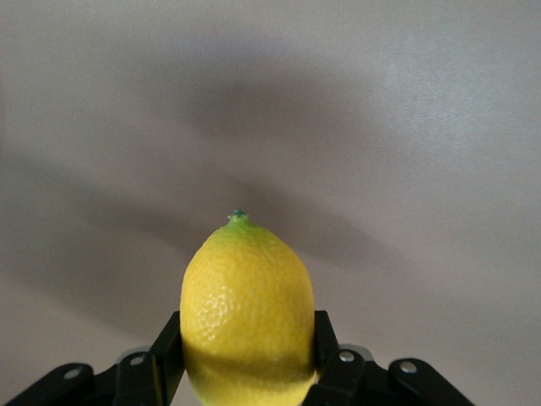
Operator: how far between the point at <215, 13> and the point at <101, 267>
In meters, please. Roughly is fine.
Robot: Just about 0.20 m.
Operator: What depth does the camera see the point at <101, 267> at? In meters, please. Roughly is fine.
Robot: Depth: 0.25 m.
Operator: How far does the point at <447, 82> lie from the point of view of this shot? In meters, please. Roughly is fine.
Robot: Depth: 0.17 m.
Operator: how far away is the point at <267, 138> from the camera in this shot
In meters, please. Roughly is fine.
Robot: About 0.20 m from the camera.
